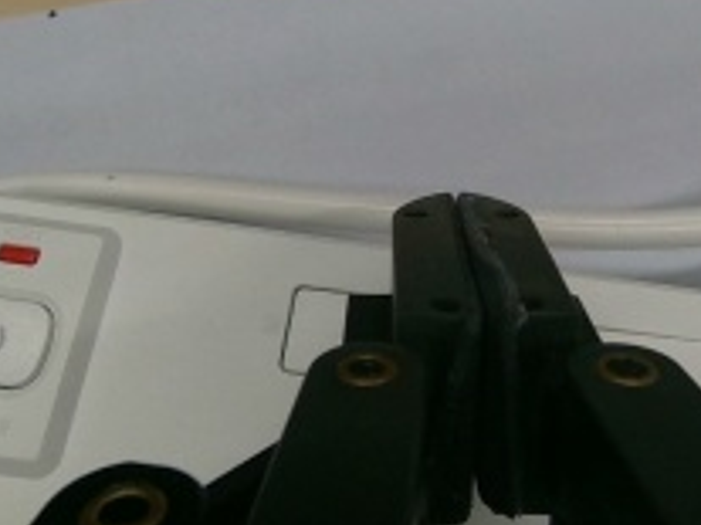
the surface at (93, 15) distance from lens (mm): 166
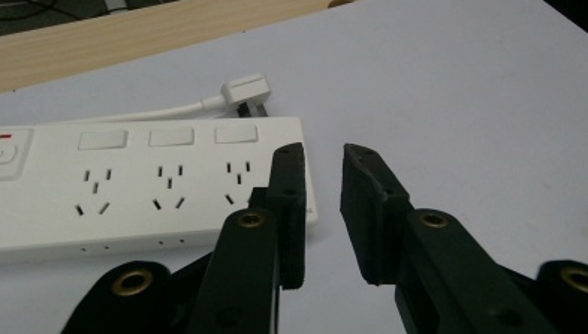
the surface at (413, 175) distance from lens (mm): 258
